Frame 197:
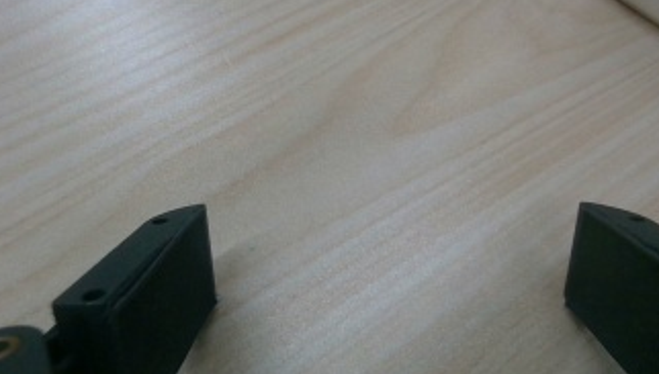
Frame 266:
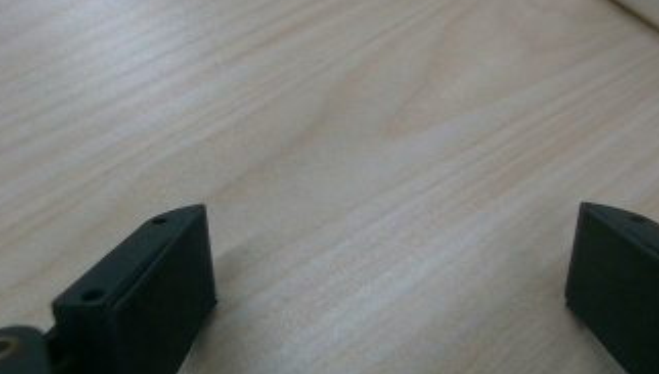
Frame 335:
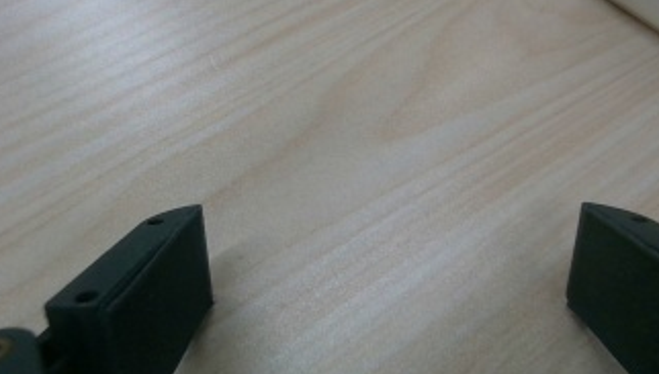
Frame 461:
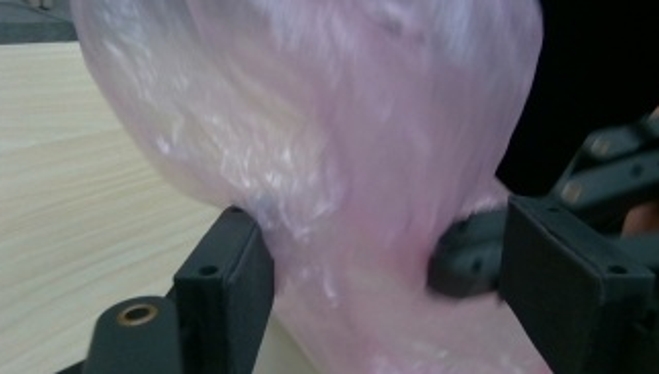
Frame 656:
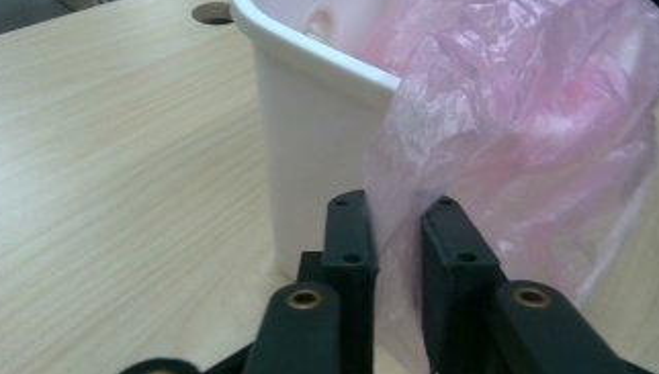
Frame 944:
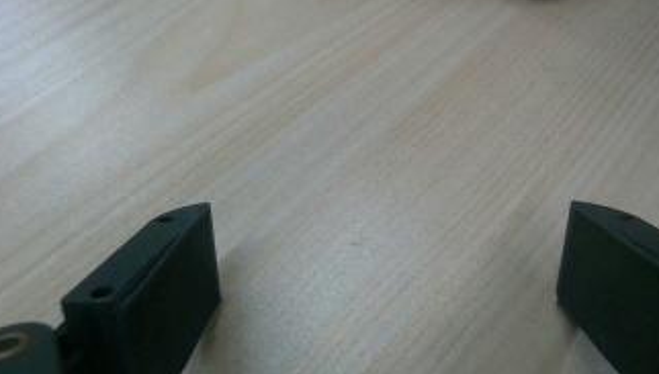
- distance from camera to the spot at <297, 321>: 101 millimetres
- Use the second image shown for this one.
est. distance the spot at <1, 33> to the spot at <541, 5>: 181 millimetres
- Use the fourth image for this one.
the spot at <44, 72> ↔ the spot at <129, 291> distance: 221 millimetres
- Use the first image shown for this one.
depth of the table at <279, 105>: 132 millimetres
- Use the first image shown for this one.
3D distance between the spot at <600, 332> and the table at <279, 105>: 98 millimetres
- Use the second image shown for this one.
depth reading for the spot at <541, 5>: 151 millimetres
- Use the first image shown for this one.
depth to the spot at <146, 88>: 138 millimetres
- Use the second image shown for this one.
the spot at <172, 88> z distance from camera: 137 millimetres
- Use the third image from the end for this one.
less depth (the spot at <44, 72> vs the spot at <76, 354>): the spot at <76, 354>
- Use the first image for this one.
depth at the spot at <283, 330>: 100 millimetres
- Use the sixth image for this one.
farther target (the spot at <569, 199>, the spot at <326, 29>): the spot at <326, 29>
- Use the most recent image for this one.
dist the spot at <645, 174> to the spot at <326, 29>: 106 millimetres
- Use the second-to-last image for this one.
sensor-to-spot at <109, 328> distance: 228 millimetres
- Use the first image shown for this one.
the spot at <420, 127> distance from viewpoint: 126 millimetres
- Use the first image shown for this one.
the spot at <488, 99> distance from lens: 131 millimetres
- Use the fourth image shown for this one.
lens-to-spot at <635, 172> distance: 144 millimetres
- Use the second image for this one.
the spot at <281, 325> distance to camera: 100 millimetres
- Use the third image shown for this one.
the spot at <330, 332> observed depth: 99 millimetres
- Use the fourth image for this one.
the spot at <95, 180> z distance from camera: 322 millimetres
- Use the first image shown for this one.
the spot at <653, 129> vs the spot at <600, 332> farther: the spot at <653, 129>
